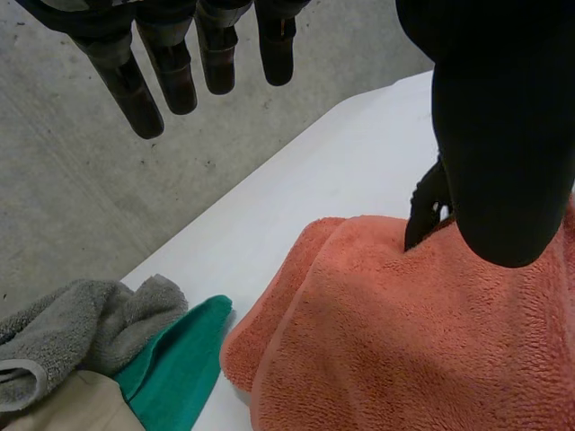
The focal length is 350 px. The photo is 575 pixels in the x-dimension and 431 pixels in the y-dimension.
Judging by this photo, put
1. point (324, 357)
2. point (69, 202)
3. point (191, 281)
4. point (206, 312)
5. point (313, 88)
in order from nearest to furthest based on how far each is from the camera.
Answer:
point (324, 357)
point (206, 312)
point (191, 281)
point (69, 202)
point (313, 88)

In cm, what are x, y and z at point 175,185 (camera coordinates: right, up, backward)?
(-22.8, 6.7, -71.3)

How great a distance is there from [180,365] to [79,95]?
51.4cm

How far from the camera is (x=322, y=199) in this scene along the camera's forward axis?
0.492 meters

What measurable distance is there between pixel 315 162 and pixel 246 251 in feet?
0.807

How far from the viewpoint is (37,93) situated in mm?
568

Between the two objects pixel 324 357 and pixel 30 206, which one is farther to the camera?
pixel 30 206

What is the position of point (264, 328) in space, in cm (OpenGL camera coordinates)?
(-1.9, -8.8, -28.3)

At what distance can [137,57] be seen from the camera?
65.1 cm

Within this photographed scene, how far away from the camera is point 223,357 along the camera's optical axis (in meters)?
0.283

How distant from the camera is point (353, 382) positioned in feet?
0.686

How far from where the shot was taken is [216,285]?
17.33 inches

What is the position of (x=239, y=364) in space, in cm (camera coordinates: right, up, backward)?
(-3.8, -11.3, -27.3)

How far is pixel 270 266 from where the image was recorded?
0.413 metres

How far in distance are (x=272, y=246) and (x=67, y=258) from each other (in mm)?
396

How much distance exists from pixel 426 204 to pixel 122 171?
57.4 centimetres

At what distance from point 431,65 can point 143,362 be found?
1.286 meters

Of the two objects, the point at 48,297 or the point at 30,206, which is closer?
the point at 48,297

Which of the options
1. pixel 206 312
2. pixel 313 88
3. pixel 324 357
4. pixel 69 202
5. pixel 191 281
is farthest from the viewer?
pixel 313 88

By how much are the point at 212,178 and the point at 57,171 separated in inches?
11.10

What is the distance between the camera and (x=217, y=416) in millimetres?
273

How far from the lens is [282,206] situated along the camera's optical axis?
543 millimetres

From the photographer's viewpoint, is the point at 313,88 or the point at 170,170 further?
the point at 313,88
